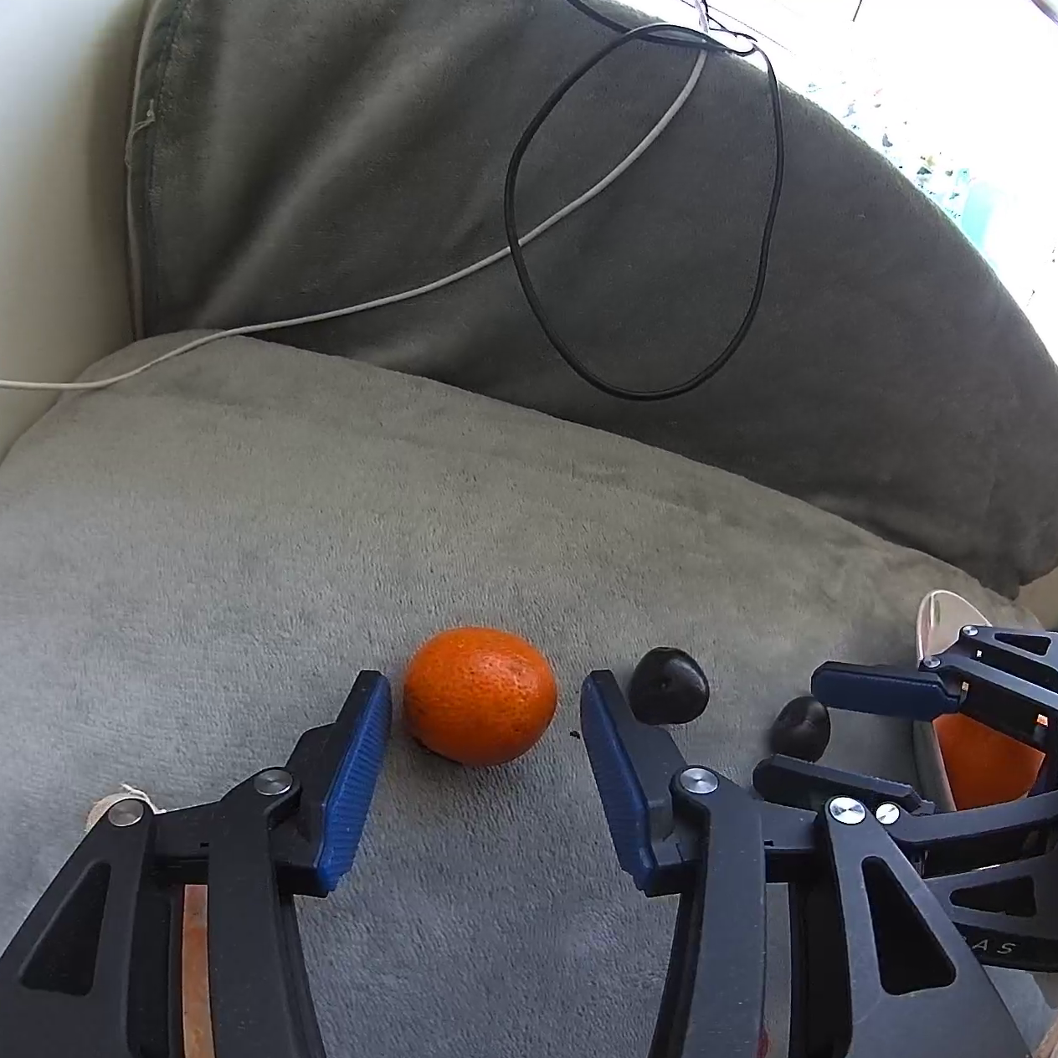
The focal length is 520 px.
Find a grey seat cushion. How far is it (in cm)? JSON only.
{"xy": [178, 530], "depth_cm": 13.8}
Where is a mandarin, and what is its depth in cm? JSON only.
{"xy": [480, 693], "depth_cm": 10.8}
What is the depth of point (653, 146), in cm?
14.6
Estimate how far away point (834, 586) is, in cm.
21.2
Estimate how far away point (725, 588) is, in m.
0.188
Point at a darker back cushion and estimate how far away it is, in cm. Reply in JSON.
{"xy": [412, 187], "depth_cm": 16.6}
